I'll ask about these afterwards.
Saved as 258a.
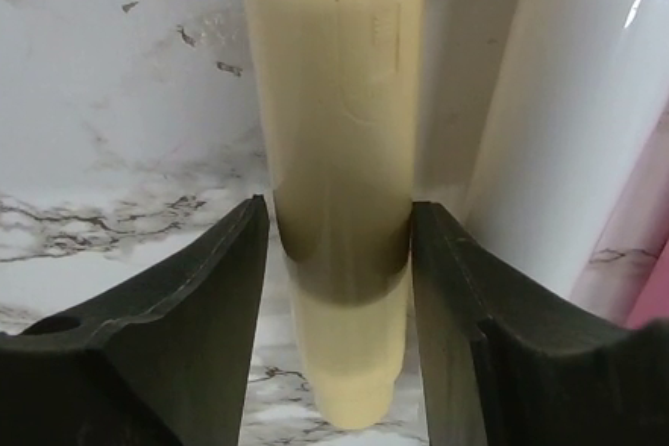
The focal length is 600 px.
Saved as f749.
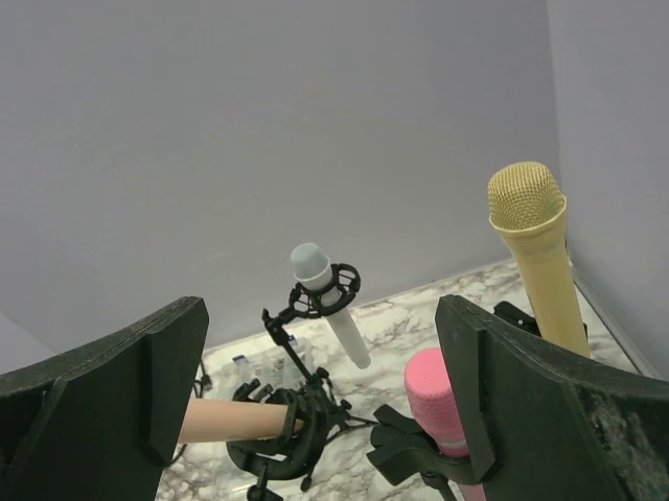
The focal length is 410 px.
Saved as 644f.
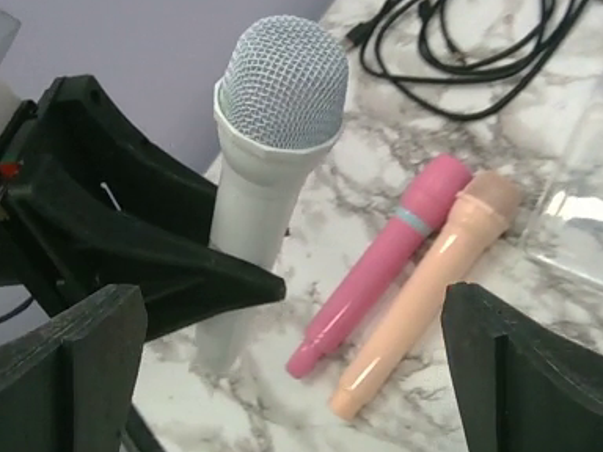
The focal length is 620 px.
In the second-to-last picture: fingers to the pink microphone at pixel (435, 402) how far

Distance is 13.5 cm.

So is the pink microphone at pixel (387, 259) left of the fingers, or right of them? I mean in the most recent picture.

Pretty sure it's right.

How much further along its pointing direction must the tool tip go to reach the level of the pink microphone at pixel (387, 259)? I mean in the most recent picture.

Roughly 23.0 cm.

